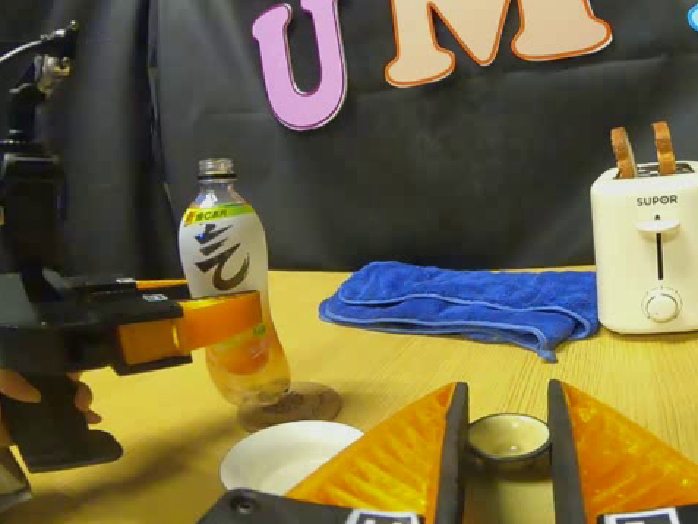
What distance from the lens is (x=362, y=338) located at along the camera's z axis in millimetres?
551

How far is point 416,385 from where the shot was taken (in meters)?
0.413

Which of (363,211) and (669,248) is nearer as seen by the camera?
(669,248)

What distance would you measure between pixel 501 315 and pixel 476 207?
35.1cm

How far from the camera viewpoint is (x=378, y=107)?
805 millimetres

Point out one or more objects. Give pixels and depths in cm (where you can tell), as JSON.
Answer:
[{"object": "teacup lid", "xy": [507, 439], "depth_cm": 12.7}, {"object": "water bottle", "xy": [227, 283]}, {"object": "folded blue towel", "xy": [466, 308], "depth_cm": 50.3}, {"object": "cream toaster", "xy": [657, 246], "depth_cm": 33.6}, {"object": "open white teacup", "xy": [290, 454], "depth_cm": 30.9}]

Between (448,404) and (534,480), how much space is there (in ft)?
0.126

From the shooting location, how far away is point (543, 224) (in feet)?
2.334

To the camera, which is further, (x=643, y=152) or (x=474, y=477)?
(x=643, y=152)

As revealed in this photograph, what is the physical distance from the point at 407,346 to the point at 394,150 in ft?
1.480

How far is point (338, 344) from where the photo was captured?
542 mm

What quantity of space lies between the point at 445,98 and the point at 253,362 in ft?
2.000

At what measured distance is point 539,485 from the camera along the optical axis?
106 mm

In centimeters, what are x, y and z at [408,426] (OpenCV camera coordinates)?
(1.3, 5.3, 12.5)

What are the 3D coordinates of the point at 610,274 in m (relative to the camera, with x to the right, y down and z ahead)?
(0.236, 0.019, 0.379)

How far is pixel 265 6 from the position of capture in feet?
2.988

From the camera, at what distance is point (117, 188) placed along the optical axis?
3.770 feet

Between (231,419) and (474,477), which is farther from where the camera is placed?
(231,419)
